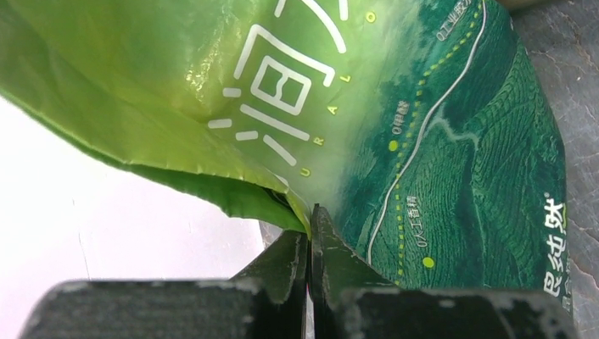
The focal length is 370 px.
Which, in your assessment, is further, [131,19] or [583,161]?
[583,161]

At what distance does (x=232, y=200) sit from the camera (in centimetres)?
11.6

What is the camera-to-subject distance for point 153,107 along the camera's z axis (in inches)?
4.77

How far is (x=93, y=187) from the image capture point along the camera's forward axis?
1.558 feet

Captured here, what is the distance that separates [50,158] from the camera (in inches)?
17.87

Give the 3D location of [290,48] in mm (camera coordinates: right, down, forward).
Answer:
(-3, -49, 148)

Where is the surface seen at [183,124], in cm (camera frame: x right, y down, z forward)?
(-3.9, -1.5, 12.6)

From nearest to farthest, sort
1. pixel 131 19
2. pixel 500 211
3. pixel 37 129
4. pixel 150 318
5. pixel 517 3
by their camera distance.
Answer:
pixel 150 318 < pixel 131 19 < pixel 500 211 < pixel 517 3 < pixel 37 129

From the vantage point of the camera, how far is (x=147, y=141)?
0.102 meters

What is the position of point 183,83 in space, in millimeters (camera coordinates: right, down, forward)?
(-42, -32, 136)

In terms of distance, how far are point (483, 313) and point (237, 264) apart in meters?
0.562

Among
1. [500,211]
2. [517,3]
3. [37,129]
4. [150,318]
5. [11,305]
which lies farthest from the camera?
[37,129]

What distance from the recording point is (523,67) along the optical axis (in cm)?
18.4

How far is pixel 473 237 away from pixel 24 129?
0.499 m

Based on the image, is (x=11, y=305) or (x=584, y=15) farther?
(x=11, y=305)

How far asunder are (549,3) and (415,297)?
29.3 centimetres

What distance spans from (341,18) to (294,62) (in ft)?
0.093

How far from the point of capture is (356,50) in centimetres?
15.6

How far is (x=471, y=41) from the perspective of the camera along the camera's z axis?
168 mm

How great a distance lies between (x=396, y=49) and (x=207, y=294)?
15.0 centimetres

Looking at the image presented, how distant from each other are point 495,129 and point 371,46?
7.5 cm

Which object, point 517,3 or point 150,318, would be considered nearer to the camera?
point 150,318

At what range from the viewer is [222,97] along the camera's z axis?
0.143m
